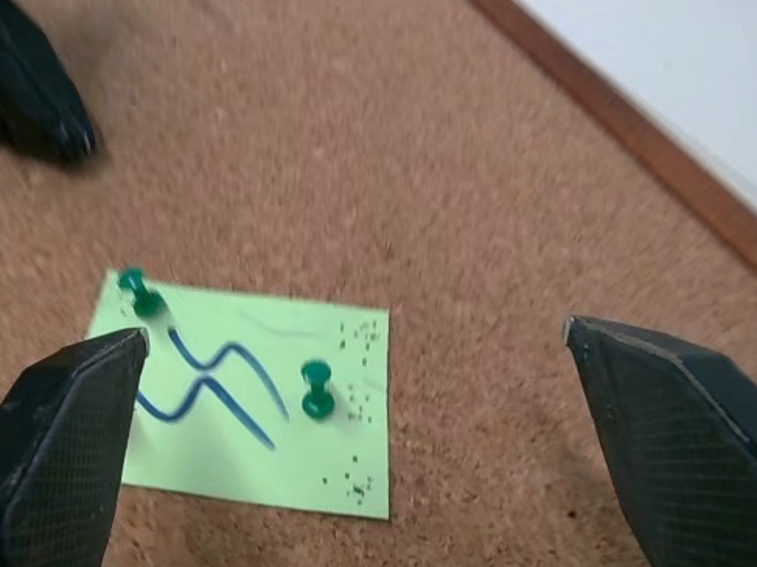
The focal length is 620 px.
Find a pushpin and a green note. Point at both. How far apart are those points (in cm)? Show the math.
Pushpin: pixel (319, 403), depth ≈ 14.3 cm
Green note: pixel (261, 451), depth ≈ 13.8 cm
Gap across the image ≈ 1.6 cm
Depth gap = 14.3 − 13.8 = 0.5 cm
Total distance = √(gap across the image² + depth gap²) = √(1.6² + 0.5²) = 1.7 cm
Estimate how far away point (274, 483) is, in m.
0.133
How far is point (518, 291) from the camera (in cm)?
16.7
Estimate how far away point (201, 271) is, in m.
0.165
